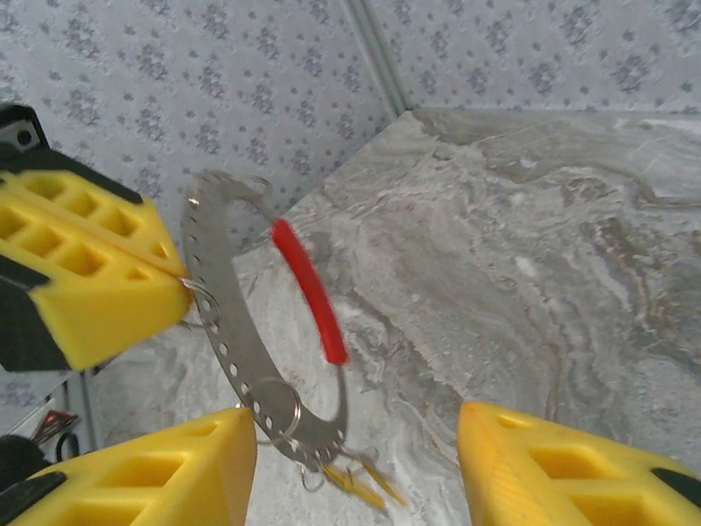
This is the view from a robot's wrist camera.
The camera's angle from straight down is 55 degrees.
